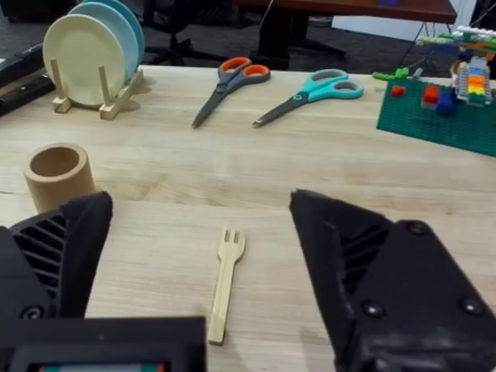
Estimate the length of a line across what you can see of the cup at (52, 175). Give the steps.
Physical span ~ 5.7 cm
Edges: (27, 185), (89, 162)
Apparent span = sqrt((89 - 27)**2 + (185 - 162)**2) = 66 px
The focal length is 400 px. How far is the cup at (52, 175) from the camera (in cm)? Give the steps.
Depth = focal length * physical span / apparent span = 400 * 5.7 / 66 = 34.5 cm
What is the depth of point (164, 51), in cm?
242.9
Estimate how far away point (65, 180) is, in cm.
34.7
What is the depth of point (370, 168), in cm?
44.9
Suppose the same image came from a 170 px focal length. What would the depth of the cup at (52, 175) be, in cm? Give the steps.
Depth = focal length * physical span / apparent span = 170 * 5.7 / 66 = 14.7 cm
